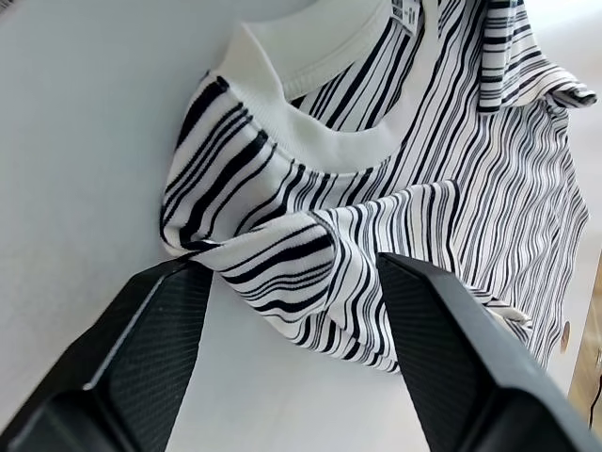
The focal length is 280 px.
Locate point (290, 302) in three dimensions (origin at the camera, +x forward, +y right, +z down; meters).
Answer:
(0.101, -0.003, 0.021)

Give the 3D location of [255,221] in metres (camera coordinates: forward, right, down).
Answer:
(0.096, -0.015, -0.007)

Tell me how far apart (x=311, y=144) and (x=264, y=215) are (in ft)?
0.13

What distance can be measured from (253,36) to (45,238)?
90 millimetres

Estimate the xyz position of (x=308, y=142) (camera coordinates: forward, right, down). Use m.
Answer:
(0.113, 0.004, -0.040)

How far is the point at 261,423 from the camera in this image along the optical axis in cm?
12.6

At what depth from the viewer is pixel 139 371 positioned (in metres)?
0.06

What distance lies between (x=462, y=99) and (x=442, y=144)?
0.03 meters

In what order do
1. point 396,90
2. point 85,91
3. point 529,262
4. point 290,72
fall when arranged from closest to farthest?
point 85,91 < point 290,72 < point 396,90 < point 529,262

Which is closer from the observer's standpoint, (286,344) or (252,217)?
(252,217)

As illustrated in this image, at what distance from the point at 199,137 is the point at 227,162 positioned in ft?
0.04

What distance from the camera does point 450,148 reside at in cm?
17.6

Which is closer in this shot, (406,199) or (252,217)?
(252,217)

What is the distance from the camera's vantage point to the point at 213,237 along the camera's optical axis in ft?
0.30

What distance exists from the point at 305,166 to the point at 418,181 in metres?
0.08

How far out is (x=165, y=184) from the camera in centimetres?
8.8

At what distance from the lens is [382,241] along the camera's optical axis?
0.460 ft

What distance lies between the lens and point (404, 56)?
0.467 feet

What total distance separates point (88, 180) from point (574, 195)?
469mm

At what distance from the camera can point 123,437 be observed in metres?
0.06

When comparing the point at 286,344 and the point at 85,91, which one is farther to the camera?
the point at 286,344

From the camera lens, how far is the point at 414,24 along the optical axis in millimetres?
143

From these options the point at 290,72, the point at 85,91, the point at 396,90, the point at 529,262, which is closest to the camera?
the point at 85,91
